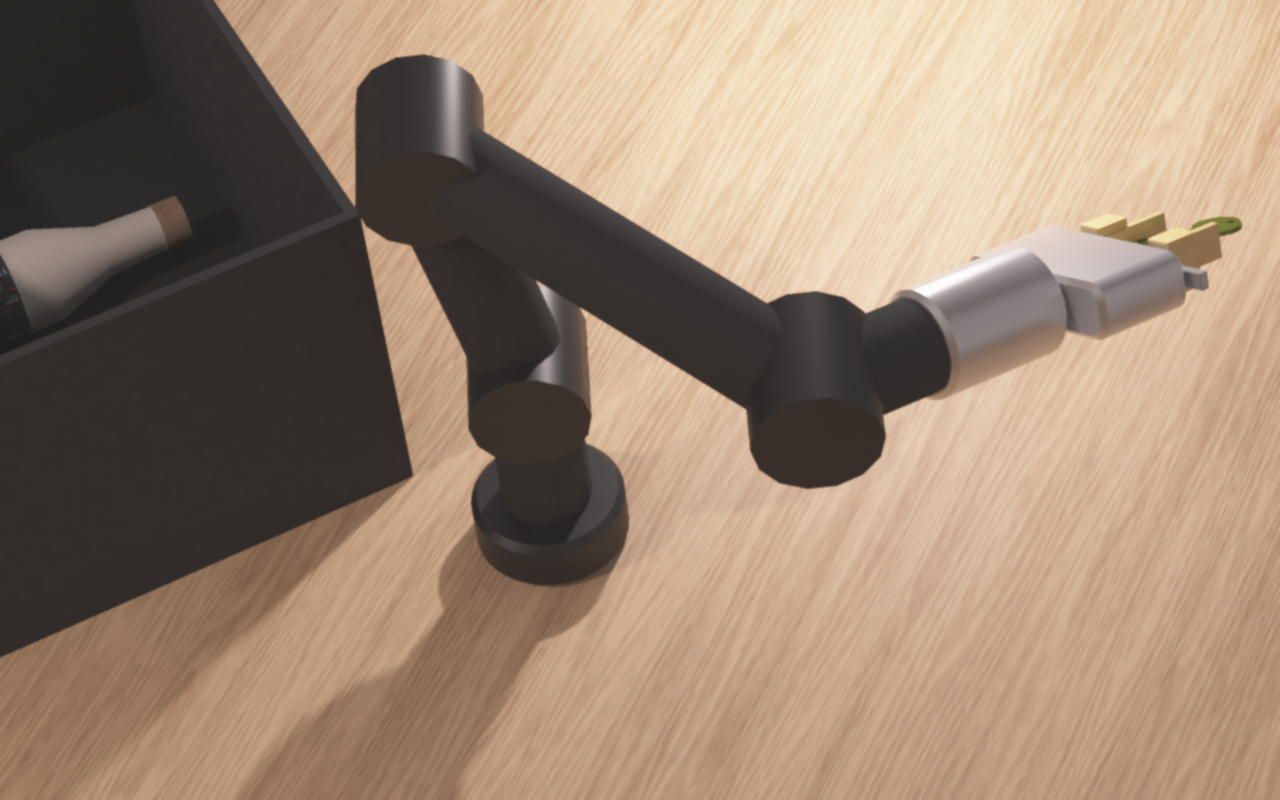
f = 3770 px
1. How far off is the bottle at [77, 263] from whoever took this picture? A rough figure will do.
approximately 2.3 m
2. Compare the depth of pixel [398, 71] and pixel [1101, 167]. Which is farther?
pixel [1101, 167]
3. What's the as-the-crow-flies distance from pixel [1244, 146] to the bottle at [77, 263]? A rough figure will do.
approximately 0.7 m
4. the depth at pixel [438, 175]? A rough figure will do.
approximately 1.9 m
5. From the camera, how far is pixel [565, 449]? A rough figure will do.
approximately 2.1 m
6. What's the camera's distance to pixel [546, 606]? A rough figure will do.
approximately 2.2 m
